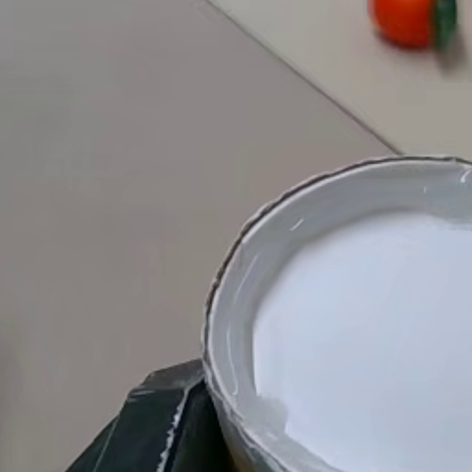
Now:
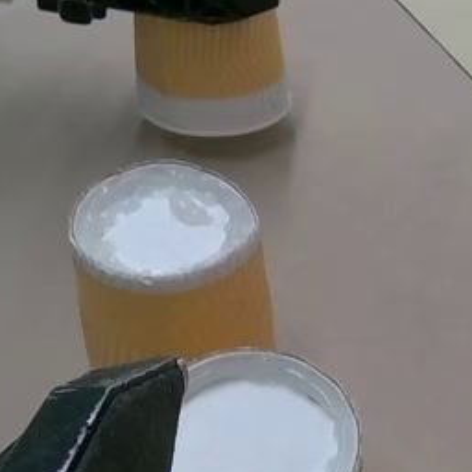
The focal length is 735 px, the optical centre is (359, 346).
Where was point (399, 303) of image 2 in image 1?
[88, 220]
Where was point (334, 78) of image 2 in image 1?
out of view
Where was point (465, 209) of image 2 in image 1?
[164, 107]
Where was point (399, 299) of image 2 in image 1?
[88, 216]
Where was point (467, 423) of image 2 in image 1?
[167, 331]
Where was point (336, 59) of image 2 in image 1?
out of view
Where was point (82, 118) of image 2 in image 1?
out of view
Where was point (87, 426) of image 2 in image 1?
on the gripper
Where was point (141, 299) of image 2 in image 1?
out of view
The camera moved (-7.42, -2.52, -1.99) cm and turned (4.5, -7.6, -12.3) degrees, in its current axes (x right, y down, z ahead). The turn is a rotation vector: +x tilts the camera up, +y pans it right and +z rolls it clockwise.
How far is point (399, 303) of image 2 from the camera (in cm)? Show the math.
Same point in image 1: (88, 220)
Lens distortion: small
With the camera's turn undone = (88, 220) rotated by (-4.5, 7.6, 12.3) degrees = (221, 240)
Shift in x = 221 - 399 = -178 px
Pixels from centre = 221 - 359 = -138 px
Depth = (focal length · move right - pixels from centre · move ahead) / shift = (735 · (-7.42) - (-138) · (-1.99)) / (-178) = (-5453.7 - 274.62) / (-178) = -5728.32 / (-178) = 32.2 cm
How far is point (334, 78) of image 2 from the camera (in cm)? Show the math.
Same point in image 1: out of view, so can't triangulate
Depth by eye ≈ 42.9 cm
